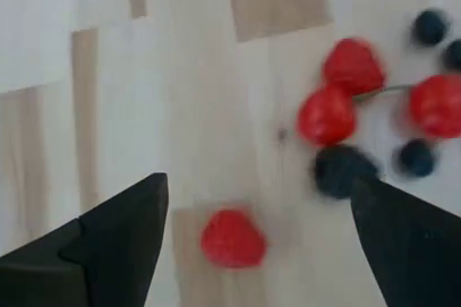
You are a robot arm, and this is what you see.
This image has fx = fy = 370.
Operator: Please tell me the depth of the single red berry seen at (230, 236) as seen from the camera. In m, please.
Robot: around 0.141 m
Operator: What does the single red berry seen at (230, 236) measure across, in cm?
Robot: around 2.6 cm
